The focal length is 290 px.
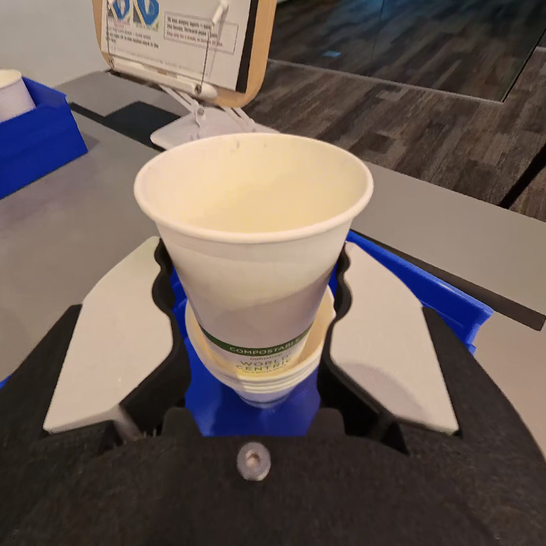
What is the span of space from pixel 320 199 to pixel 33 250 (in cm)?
43.4

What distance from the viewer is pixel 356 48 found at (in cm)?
289.9

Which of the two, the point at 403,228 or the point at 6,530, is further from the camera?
the point at 403,228

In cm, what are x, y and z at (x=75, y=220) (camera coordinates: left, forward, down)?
(30.1, 41.2, -7.9)

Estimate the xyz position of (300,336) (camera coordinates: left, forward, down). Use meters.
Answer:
(-0.013, 0.140, 0.031)

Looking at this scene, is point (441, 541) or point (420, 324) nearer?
point (441, 541)

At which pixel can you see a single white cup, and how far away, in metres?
(2, 93), 0.452 metres

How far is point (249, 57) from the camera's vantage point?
1.032 ft

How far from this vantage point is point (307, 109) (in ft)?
6.968

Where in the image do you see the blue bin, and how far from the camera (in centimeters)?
(431,290), 23.1 centimeters

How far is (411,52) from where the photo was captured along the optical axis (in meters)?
2.773

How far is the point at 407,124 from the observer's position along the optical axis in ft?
6.369

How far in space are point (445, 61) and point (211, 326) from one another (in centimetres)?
349.2

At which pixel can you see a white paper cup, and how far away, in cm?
(254, 272), 9.3 cm

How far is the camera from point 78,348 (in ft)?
0.229

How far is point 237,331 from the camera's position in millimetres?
123

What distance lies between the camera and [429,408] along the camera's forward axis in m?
0.064

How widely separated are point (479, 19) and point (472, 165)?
302.3 centimetres

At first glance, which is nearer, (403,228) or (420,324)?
(420,324)

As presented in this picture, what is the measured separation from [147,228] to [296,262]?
1.211 feet
